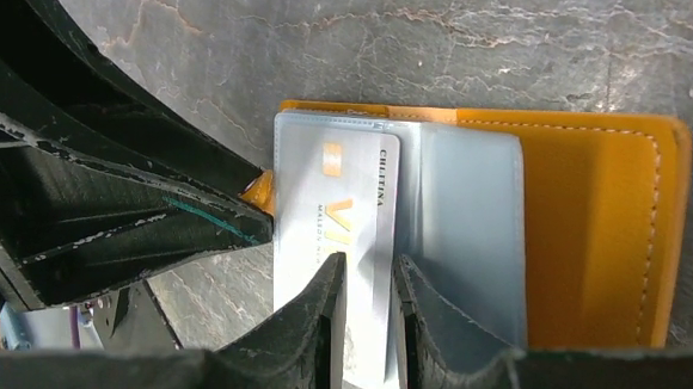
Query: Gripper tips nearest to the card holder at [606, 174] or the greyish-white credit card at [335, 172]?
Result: the greyish-white credit card
